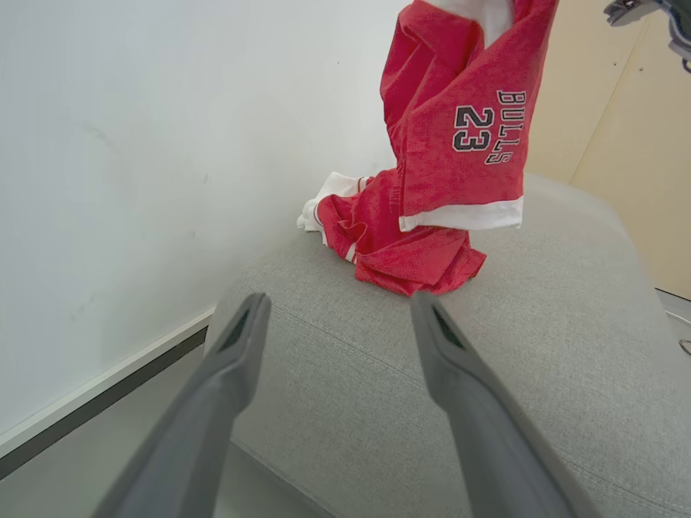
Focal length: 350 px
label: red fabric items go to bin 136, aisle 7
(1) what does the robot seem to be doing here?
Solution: it seems to be handling red and white fabric over a grey padded surface, maybe to fold or sort it.
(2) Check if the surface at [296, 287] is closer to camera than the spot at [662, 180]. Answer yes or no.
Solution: yes
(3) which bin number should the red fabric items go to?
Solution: bin 136
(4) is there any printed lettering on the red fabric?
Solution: yes, there is
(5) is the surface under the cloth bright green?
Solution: no, it's grey
